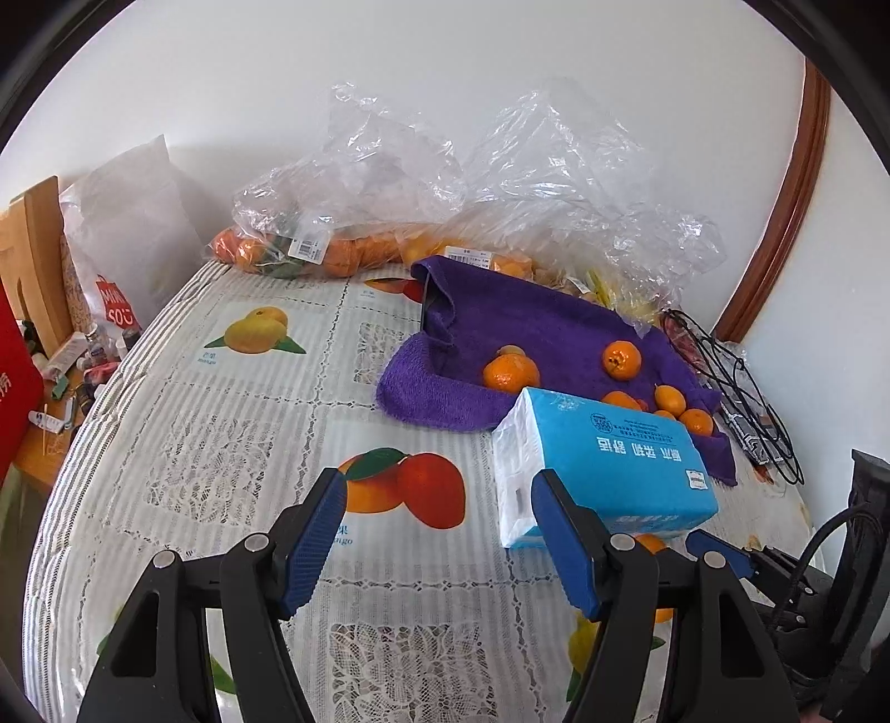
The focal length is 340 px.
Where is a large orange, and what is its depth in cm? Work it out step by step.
Pixel: (508, 372)
Opposite edges: (483, 378), (537, 369)
Span in pixels = √((537 - 483)² + (378 - 369)²) = 55 px
Actual span ≈ 4.1 cm
Distance = focal length · actual span / span in pixels = 340 · 4.1 / 55 = 25.3 cm
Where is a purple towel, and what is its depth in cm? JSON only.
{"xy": [431, 385], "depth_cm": 21.7}
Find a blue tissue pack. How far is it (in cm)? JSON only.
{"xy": [628, 465], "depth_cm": 17.2}
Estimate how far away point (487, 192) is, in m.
0.259
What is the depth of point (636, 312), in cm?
34.2
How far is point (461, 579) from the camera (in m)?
0.163
